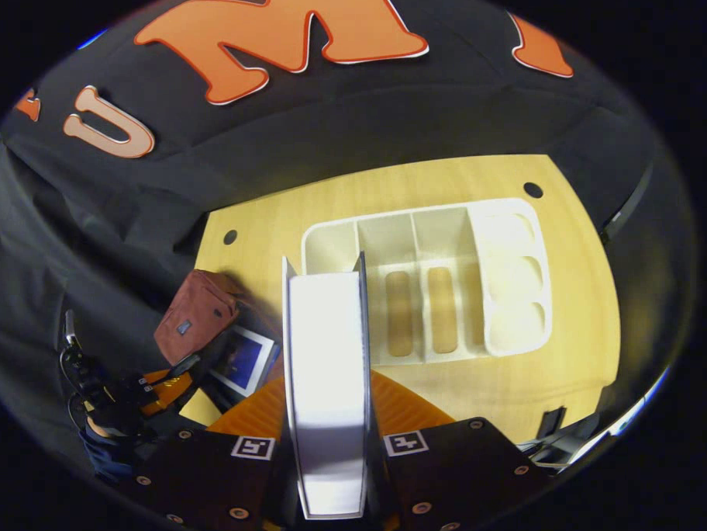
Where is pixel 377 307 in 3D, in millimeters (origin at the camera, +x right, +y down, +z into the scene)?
(47, 91, 484)

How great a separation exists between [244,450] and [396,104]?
50.3 cm

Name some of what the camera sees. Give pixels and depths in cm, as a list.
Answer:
- bookshelf (435, 286): 46.5 cm
- blue-covered book (245, 359): 47.2 cm

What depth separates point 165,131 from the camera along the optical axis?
1.050 ft

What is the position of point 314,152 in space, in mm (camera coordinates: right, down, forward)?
(-78, -281, 495)

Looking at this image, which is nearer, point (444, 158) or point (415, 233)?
point (415, 233)

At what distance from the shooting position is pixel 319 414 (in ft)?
0.323

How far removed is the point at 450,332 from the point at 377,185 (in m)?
0.426

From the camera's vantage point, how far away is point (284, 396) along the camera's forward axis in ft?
0.359

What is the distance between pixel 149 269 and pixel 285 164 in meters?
0.714

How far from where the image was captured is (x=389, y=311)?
473mm

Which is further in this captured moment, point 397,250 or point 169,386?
point 397,250

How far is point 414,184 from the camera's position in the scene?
582mm

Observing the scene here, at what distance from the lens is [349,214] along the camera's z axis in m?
0.596

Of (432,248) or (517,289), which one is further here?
(432,248)

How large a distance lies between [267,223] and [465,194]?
523 millimetres

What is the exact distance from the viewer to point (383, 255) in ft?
1.500

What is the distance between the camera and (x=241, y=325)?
0.510 metres
